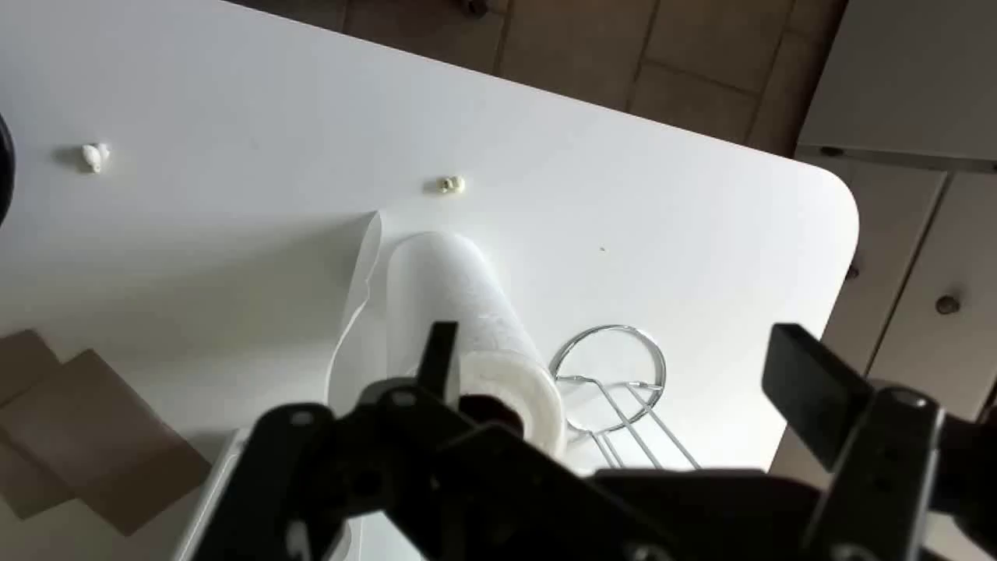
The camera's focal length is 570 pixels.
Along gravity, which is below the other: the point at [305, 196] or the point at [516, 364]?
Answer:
the point at [305, 196]
